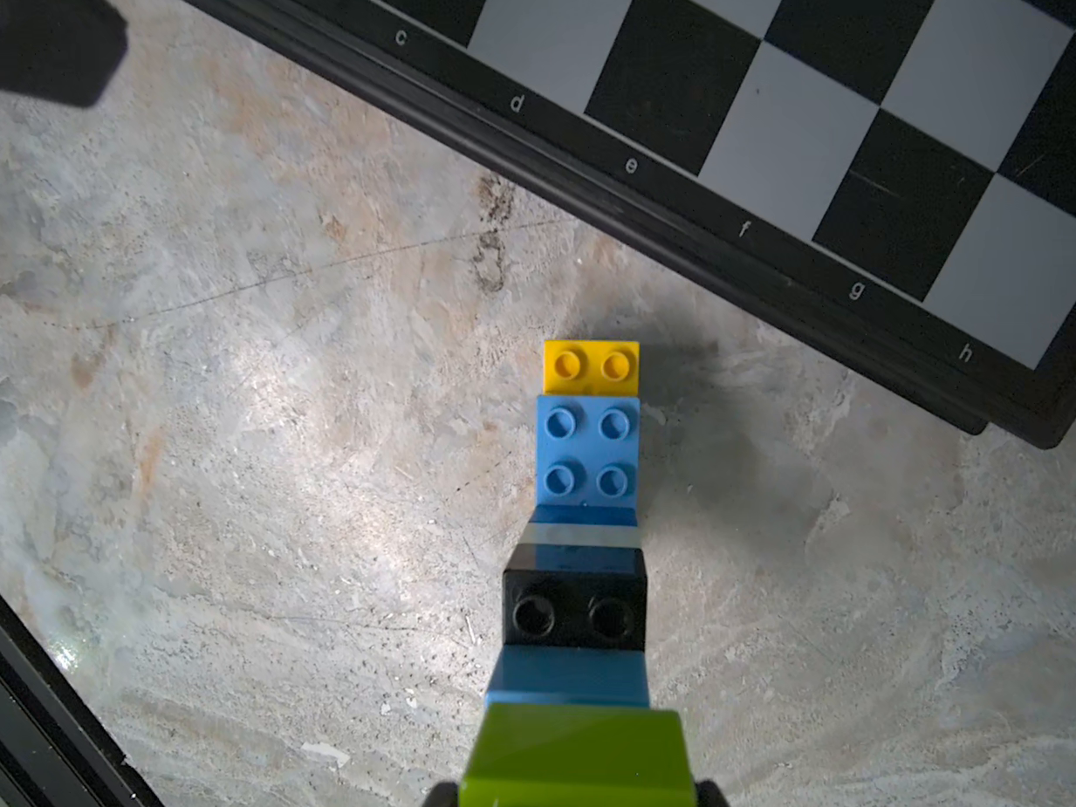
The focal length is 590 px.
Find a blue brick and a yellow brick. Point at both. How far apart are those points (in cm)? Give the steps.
Blue brick: pixel (587, 427), depth ≈ 16.7 cm
Yellow brick: pixel (587, 368), depth ≈ 18.1 cm
Gap in the image plane ≈ 1.8 cm
Depth gap = 18.1 − 16.7 = 1.4 cm
Distance = √(gap in the image plane² + depth gap²) = √(1.8² + 1.4²) = 2.3 cm
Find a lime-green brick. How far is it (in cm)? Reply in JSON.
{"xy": [576, 801], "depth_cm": 8.1}
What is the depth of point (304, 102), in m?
0.22
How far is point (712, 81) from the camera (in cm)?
18.9
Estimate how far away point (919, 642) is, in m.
0.25
